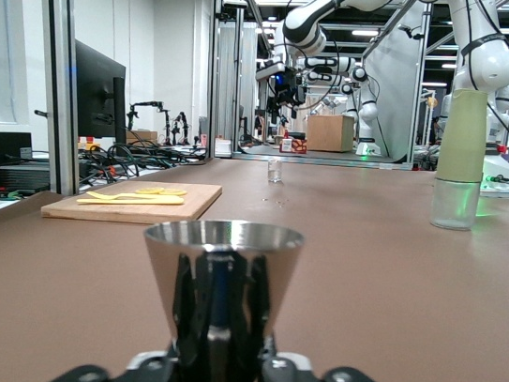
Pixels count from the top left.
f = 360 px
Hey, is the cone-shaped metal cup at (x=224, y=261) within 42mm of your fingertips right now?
No
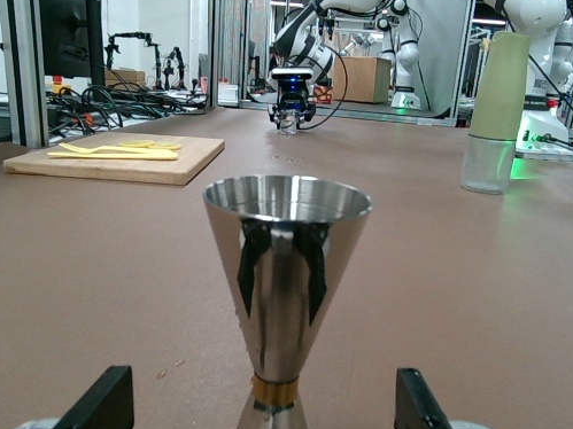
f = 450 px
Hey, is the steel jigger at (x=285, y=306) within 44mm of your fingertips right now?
No
